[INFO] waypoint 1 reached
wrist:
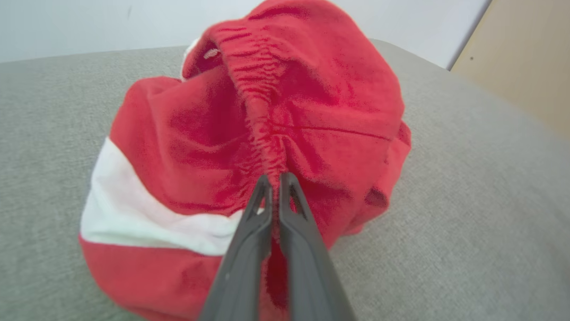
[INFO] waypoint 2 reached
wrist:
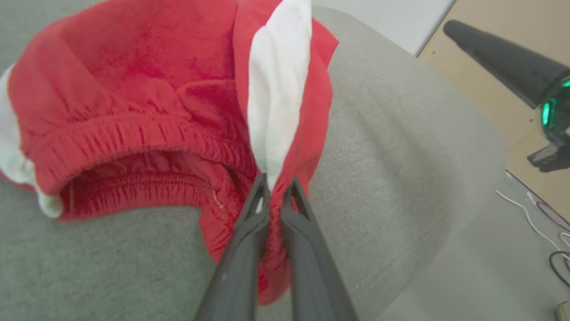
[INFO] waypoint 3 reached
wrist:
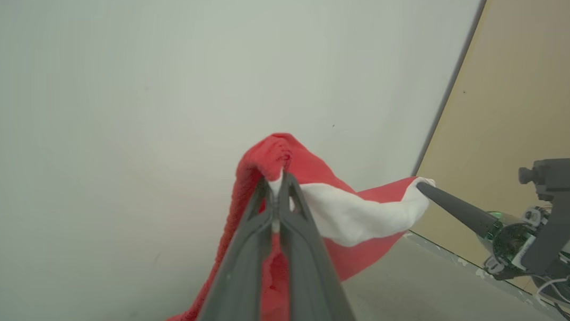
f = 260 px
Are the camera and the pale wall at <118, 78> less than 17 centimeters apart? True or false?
False
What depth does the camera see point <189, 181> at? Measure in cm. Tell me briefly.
Roughly 39.7 centimeters from the viewpoint.
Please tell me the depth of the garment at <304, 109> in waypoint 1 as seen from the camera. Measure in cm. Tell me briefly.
Roughly 12.1 centimeters from the viewpoint.
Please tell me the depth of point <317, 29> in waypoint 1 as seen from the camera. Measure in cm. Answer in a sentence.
I'd say 12.7 centimeters.
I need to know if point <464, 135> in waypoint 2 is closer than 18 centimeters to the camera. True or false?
False
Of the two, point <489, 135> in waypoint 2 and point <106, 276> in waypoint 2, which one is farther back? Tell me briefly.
Point <489, 135> in waypoint 2, I'd say.
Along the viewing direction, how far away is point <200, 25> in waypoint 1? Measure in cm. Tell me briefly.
Roughly 49.4 centimeters.
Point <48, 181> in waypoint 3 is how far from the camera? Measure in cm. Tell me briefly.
Roughly 25.9 centimeters from the viewpoint.
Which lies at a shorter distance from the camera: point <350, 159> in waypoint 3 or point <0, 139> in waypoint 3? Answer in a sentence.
It's point <0, 139> in waypoint 3.
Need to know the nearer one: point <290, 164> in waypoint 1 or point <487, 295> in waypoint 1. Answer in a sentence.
Point <290, 164> in waypoint 1 is in front.
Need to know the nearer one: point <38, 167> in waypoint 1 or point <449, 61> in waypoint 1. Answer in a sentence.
Point <38, 167> in waypoint 1 is in front.
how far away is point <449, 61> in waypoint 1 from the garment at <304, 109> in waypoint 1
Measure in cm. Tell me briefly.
132.1 centimeters or so.
